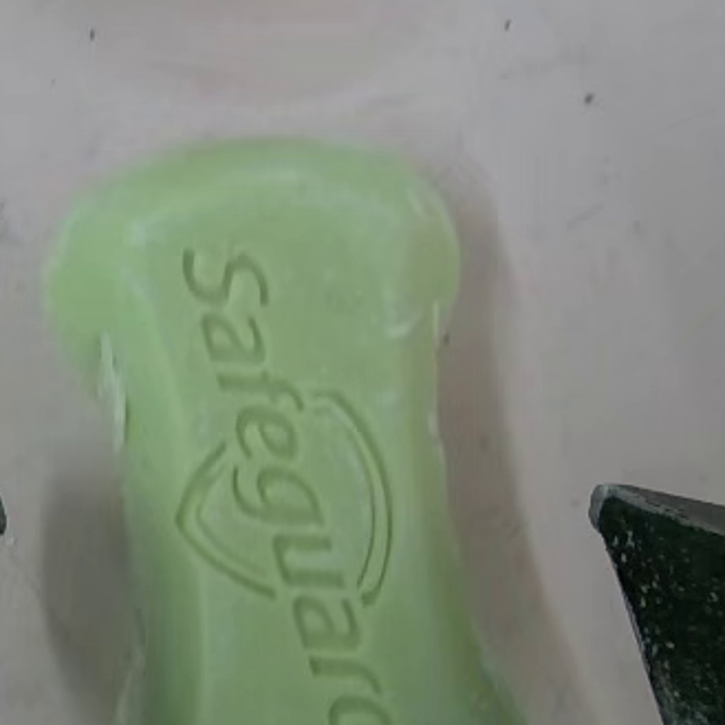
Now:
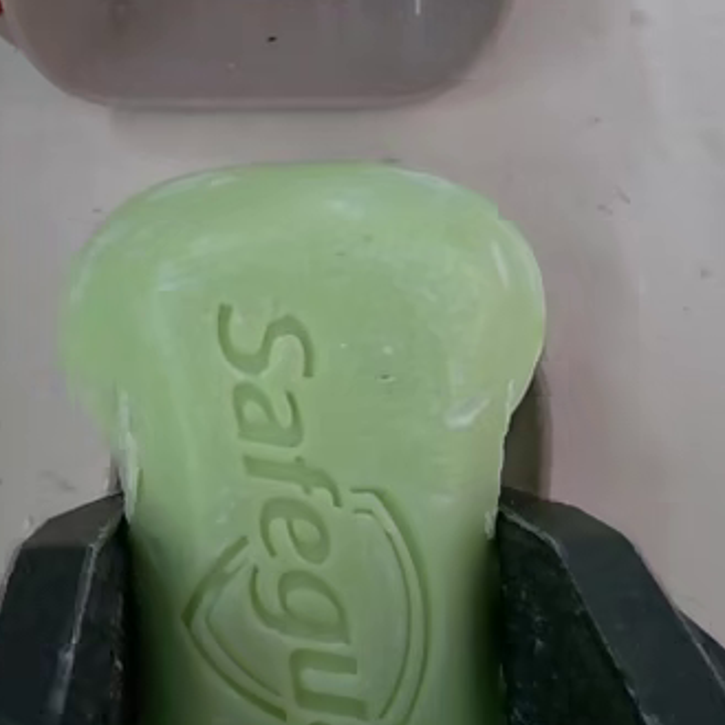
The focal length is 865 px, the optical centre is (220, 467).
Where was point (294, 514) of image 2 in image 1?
moved
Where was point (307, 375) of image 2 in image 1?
moved
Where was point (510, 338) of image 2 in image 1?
moved
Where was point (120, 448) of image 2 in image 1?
moved
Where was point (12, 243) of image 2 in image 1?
out of view
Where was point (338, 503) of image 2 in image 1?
moved
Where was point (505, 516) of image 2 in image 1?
on the gripper
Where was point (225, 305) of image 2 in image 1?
moved
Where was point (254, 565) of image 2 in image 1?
moved
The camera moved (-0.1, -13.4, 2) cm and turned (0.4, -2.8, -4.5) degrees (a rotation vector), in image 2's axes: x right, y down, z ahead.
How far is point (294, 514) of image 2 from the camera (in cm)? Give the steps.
Same point in image 1: it moved, so can't triangulate
Depth ≈ 8.1 cm
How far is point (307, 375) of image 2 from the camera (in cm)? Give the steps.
Same point in image 1: it moved, so can't triangulate
Depth ≈ 8.3 cm
